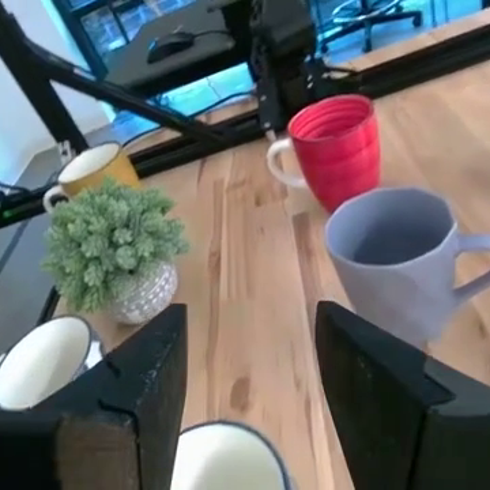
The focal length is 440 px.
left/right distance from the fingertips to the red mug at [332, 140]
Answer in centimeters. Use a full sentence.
Centering the tool tip on the red mug at [332, 140] calls for a sideways translation of 10.3 cm right.
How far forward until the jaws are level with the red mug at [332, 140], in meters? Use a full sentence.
Along the tool axis, the red mug at [332, 140] sits beyond the tool tip by 0.331 m.
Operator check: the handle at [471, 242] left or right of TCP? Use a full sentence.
Relative to the gripper, the handle at [471, 242] is on the right.
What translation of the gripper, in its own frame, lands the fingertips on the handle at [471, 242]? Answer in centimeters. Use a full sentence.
Using the gripper's own axes, the move from the fingertips to the handle at [471, 242] is 15.9 cm right, 4.3 cm down and 17.5 cm forward.
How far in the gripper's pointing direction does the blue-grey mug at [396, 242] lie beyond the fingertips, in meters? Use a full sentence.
The approach depth from the fingertips to the blue-grey mug at [396, 242] is about 0.237 m.
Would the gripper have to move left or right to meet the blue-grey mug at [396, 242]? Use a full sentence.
From the hand's current position, the blue-grey mug at [396, 242] is to the right.
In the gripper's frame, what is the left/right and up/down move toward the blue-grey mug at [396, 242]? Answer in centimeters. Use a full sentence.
In the gripper's frame, pointing the fingers straight at the blue-grey mug at [396, 242] calls for a shift of 13.7 cm right and 6.6 cm down.
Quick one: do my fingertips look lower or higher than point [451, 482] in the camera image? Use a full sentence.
The fingertips are higher in the camera image.
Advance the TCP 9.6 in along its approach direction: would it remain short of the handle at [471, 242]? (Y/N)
N
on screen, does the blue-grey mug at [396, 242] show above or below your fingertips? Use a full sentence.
The blue-grey mug at [396, 242] appears above the fingertips in the photo.
